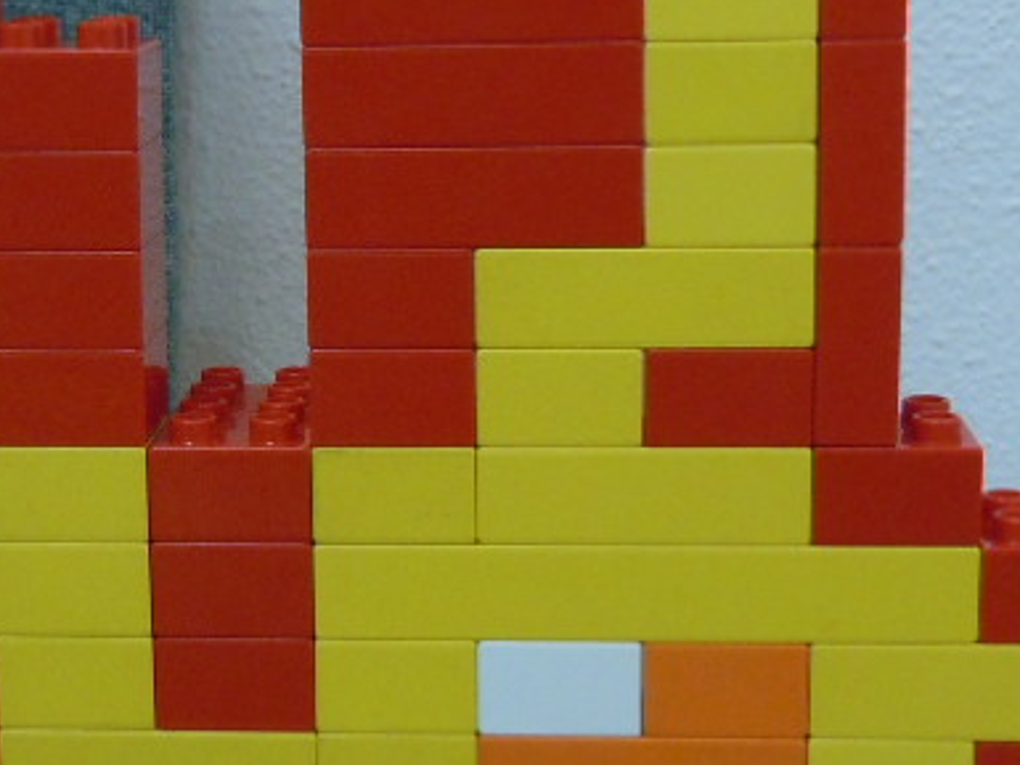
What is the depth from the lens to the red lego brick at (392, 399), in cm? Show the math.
Edge pixels: (310, 399), (476, 399)
Physical size across the view ~ 3.3 cm
Size in the image = 476 - 310 = 166 px
Focal length ~ 2660 px
Distance from the camera = focal length * physical size / size in the image = 2660 * 3.3 / 166 = 52.9 cm
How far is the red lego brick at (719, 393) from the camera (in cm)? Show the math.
Edge pixels: (644, 398), (814, 398)
Physical size across the view ~ 3.3 cm
Size in the image = 814 - 644 = 170 px
Distance from the camera = focal length * physical size / size in the image = 2660 * 3.3 / 170 = 51.6 cm
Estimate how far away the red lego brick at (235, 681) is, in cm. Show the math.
Edge pixels: (155, 686), (316, 686)
Physical size across the view ~ 3.3 cm
Size in the image = 316 - 155 = 161 px
Distance from the camera = focal length * physical size / size in the image = 2660 * 3.3 / 161 = 54.5 cm
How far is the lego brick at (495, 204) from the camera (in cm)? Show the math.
Edge pixels: (306, 202), (644, 198)
Physical size across the view ~ 6.6 cm
Size in the image = sqrt((644 - 306)**2 + (202 - 198)**2) = 338 px
Distance from the camera = focal length * physical size / size in the image = 2660 * 6.6 / 338 = 51.9 cm
